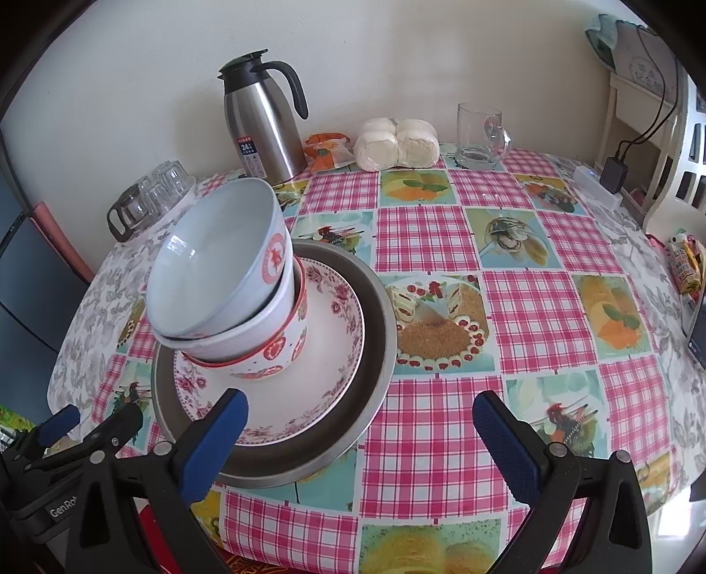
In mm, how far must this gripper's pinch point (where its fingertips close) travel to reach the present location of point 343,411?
53

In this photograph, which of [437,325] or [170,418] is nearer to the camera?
[170,418]

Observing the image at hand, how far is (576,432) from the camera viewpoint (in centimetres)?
17.1

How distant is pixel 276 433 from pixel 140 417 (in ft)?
0.327

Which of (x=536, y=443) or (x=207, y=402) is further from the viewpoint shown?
(x=207, y=402)

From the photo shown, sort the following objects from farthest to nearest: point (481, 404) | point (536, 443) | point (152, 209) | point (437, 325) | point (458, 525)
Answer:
point (152, 209)
point (437, 325)
point (458, 525)
point (481, 404)
point (536, 443)

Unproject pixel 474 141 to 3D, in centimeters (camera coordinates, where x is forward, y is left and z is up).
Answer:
(38.3, -20.8, 30.3)

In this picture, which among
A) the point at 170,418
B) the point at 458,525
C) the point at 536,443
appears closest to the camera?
the point at 536,443

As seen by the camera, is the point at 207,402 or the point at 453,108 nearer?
the point at 207,402

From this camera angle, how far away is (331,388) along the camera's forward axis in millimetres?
196

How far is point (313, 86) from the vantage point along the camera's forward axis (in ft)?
1.408

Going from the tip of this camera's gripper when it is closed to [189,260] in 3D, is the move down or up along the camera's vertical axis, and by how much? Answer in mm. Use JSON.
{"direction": "up", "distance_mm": 74}

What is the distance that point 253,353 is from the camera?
15.6 cm

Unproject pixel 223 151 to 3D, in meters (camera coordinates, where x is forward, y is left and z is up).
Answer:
(0.557, 0.353, 0.421)

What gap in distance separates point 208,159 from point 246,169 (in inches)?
10.01

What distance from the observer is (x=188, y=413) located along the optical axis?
6.99 inches

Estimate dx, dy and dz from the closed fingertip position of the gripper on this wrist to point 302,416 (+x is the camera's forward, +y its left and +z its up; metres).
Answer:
(0.058, 0.042, -0.041)

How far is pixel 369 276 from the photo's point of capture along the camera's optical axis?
23.0cm

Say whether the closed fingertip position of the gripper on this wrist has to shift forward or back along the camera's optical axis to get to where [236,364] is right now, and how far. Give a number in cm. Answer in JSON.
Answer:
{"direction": "forward", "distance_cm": 2.5}

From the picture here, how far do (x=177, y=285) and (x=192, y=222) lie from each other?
5.0cm

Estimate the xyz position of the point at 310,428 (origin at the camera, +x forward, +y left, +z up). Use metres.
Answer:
(0.166, 0.031, -0.078)

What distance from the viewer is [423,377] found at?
0.763 ft

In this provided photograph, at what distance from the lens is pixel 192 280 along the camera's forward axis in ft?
0.521

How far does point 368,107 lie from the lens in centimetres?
46.9

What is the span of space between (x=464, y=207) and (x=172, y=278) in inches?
14.39

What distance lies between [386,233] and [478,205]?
15.0cm

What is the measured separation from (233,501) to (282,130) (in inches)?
21.63
